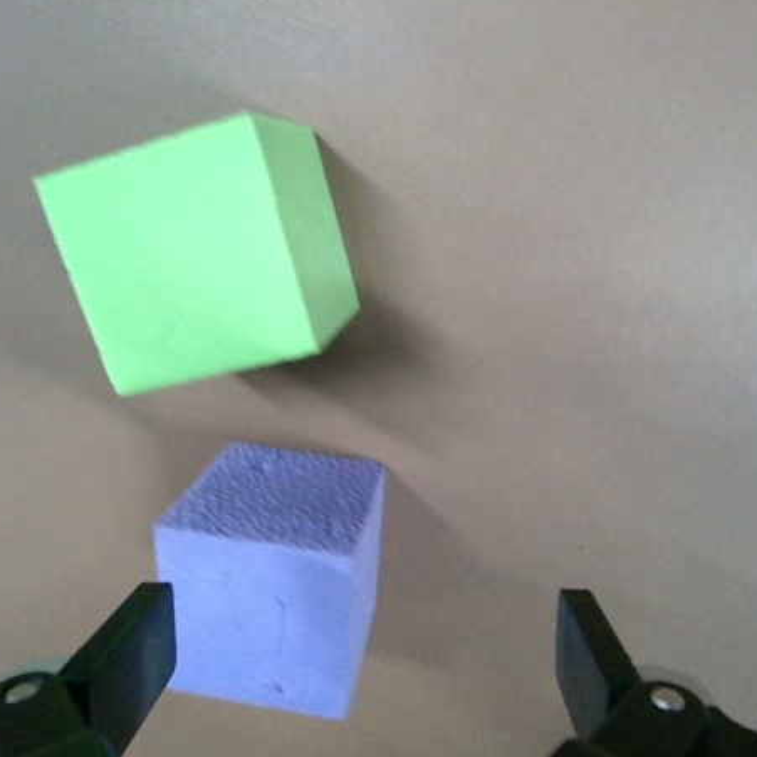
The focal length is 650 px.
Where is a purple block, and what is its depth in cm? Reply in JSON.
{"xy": [269, 578], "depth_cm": 19.0}
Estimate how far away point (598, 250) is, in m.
0.21
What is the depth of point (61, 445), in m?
0.26
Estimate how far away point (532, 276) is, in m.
0.22
